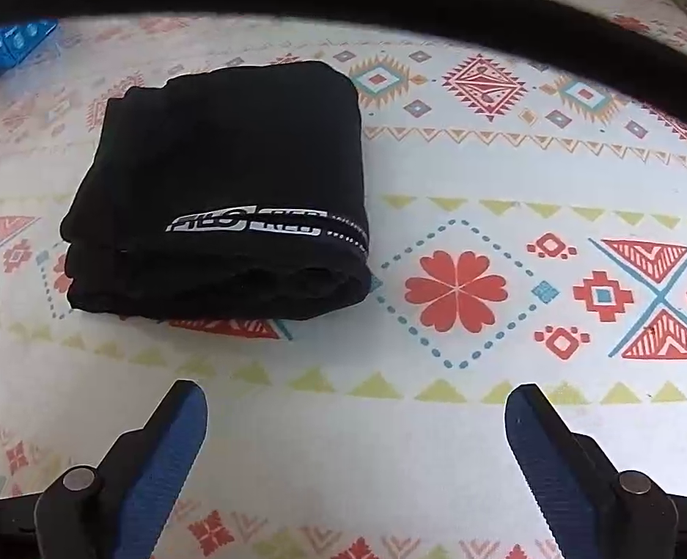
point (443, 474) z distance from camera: 18 cm
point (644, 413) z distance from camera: 18 cm
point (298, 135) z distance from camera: 23 cm
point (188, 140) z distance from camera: 24 cm
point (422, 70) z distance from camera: 36 cm
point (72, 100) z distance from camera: 43 cm
